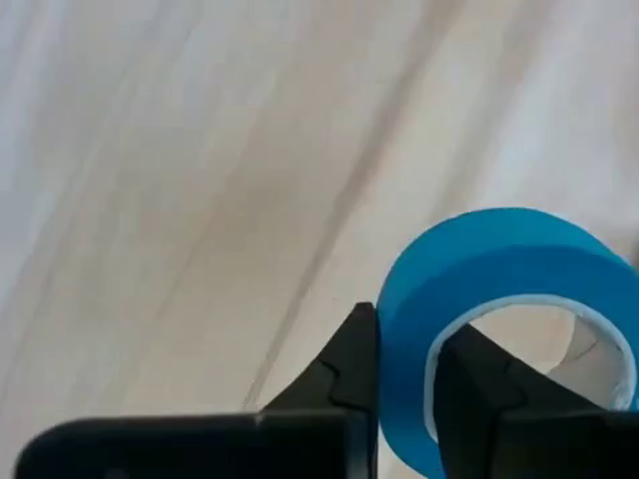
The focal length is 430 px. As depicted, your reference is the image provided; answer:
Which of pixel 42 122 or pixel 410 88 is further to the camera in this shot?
pixel 410 88

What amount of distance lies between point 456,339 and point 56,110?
0.138m

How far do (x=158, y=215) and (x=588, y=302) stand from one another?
136 mm

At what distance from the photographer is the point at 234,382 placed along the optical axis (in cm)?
18.0

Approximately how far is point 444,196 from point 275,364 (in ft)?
0.355

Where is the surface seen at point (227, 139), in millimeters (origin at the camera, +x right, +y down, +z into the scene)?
(-33, -37, 161)

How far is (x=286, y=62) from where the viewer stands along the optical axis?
0.537ft

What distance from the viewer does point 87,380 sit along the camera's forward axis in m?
0.160

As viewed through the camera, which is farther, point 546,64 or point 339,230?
point 546,64

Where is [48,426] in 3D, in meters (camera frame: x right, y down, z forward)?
(-0.095, 0.066, 0.158)

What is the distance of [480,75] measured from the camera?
7.69 inches

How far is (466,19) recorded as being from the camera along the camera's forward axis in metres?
0.187

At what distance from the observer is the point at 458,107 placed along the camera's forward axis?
194mm

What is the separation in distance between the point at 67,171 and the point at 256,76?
0.071 metres

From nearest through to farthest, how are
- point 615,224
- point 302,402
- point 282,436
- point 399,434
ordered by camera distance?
point 282,436, point 302,402, point 399,434, point 615,224

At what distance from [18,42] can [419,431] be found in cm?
15.5

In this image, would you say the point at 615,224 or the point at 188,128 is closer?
the point at 188,128

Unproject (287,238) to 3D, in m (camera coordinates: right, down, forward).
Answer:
(-0.013, -0.001, 0.177)

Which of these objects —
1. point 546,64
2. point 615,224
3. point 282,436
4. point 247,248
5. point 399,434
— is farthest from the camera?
point 615,224

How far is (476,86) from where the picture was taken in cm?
19.5

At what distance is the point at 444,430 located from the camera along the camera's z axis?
0.082 meters

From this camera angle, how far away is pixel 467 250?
0.259 feet
